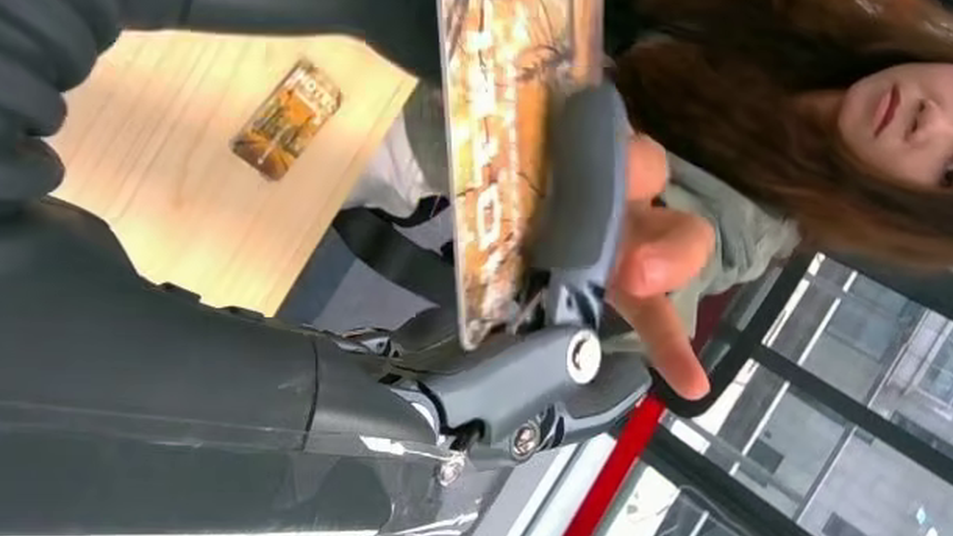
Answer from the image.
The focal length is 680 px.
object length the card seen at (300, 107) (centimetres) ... 9
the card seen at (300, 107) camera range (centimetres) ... 56
